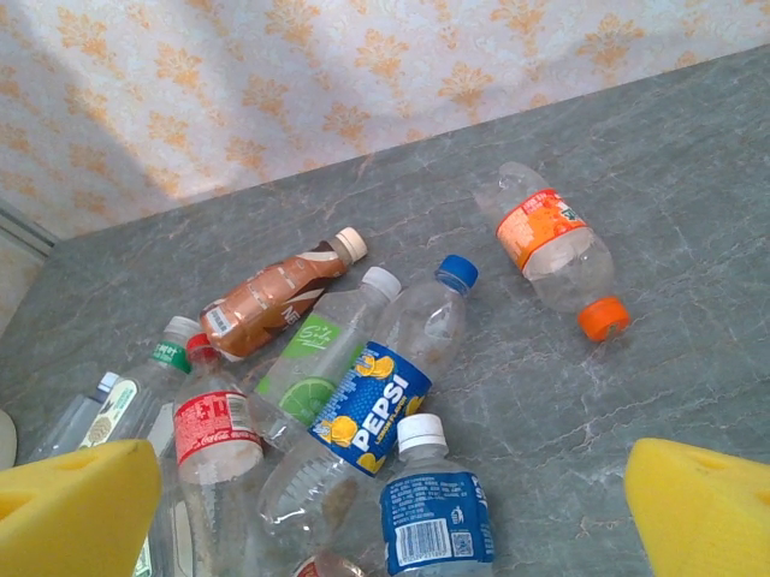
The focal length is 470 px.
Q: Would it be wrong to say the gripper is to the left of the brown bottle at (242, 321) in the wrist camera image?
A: yes
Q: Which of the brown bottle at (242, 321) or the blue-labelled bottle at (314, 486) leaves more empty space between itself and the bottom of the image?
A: the brown bottle
